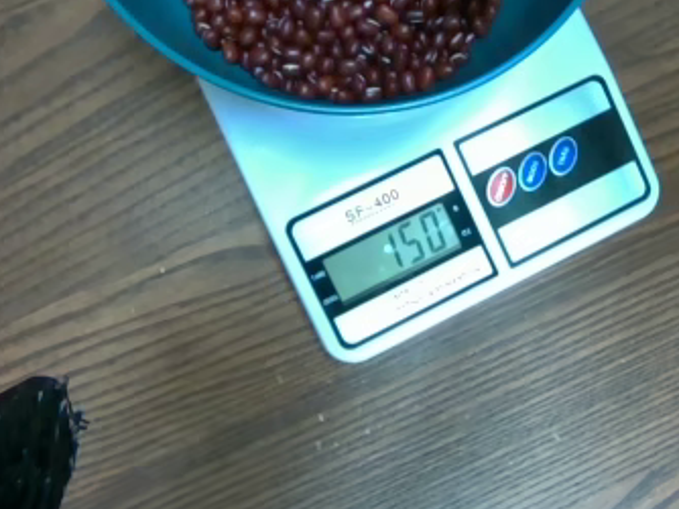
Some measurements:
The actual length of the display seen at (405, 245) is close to 2.0 inches.
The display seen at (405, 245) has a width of 0.8 inches.
